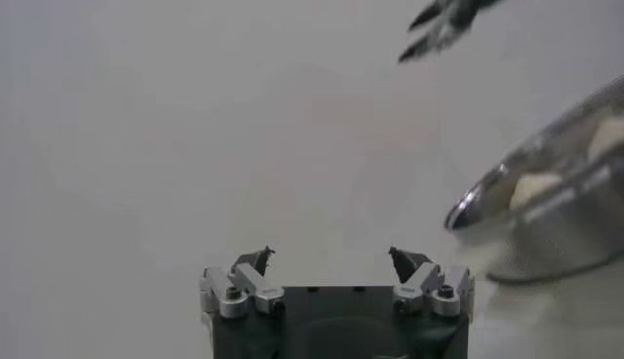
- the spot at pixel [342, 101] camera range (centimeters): 71.1
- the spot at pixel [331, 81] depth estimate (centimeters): 71.7
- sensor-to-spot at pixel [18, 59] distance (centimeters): 67.5
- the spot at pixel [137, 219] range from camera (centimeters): 66.7
